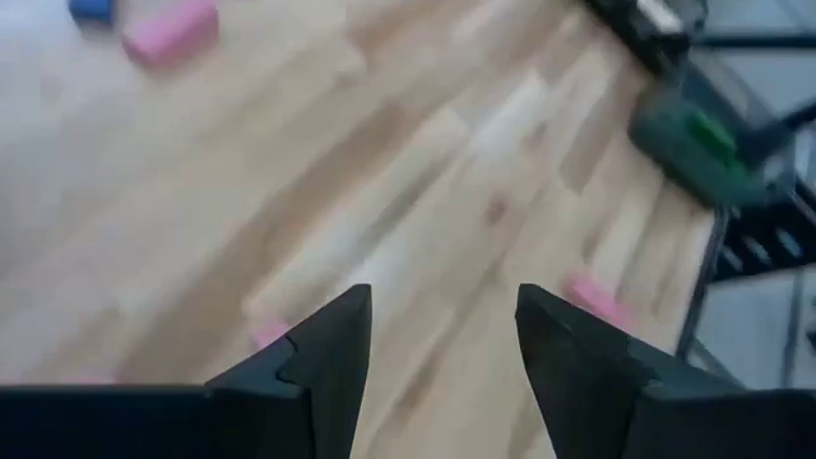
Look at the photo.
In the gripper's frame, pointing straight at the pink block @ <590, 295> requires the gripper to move down.
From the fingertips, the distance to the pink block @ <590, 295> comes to 13.7 inches.
